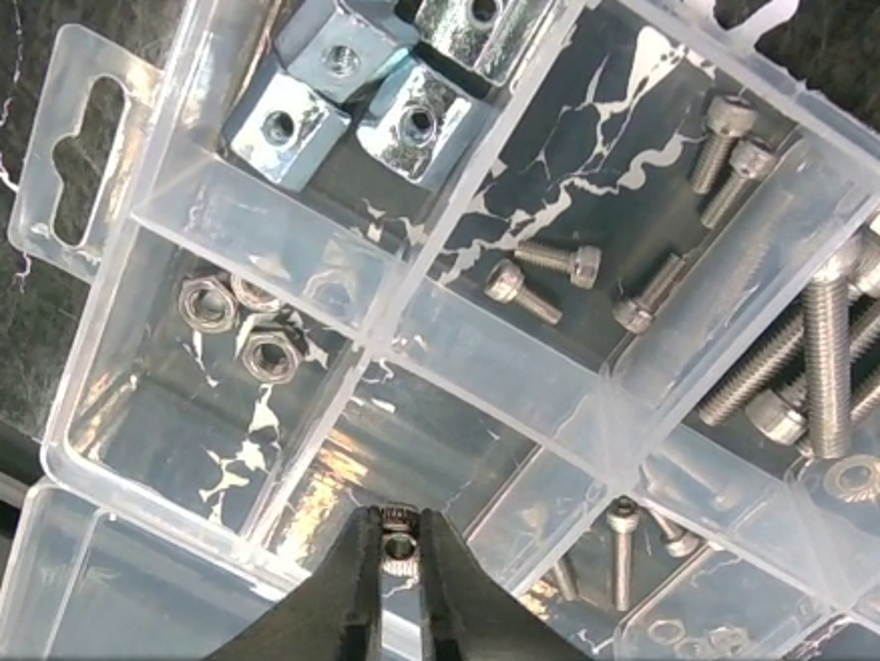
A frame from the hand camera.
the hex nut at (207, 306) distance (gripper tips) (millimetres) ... 72
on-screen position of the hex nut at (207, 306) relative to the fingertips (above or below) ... above
